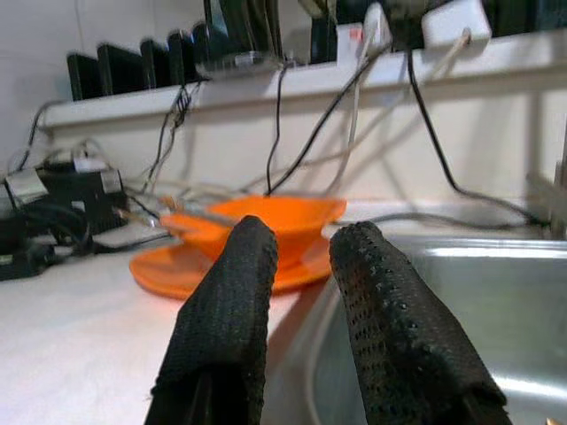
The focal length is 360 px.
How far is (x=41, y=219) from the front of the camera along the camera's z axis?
1.736 ft

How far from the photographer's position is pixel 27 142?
731mm

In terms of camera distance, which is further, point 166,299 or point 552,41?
point 552,41

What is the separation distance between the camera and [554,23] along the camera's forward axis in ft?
1.600

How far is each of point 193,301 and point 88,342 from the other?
0.802ft

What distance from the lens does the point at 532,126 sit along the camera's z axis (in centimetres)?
45.9

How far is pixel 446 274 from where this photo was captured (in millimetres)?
420

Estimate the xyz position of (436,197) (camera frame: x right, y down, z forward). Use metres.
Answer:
(0.225, -0.016, 0.517)

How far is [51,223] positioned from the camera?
540 millimetres

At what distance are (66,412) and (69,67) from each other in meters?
0.779

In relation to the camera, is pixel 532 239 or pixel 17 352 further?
pixel 532 239

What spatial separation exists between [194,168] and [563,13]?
1.960 ft

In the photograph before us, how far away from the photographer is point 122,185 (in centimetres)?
66.8

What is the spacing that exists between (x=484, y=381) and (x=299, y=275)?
0.276m

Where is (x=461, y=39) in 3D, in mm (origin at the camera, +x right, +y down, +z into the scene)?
(214, -203, 421)

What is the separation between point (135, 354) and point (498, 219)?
46.3cm

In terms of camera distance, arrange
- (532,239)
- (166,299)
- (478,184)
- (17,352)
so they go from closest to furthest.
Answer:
(17,352)
(166,299)
(532,239)
(478,184)

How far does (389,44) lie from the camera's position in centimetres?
48.8

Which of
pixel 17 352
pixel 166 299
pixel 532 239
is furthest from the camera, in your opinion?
pixel 532 239

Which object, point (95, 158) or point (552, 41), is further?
point (95, 158)

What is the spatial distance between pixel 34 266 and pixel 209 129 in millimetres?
331

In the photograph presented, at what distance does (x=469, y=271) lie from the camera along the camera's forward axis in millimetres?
413

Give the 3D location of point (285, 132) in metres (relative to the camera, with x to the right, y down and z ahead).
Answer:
(0.005, -0.122, 0.567)
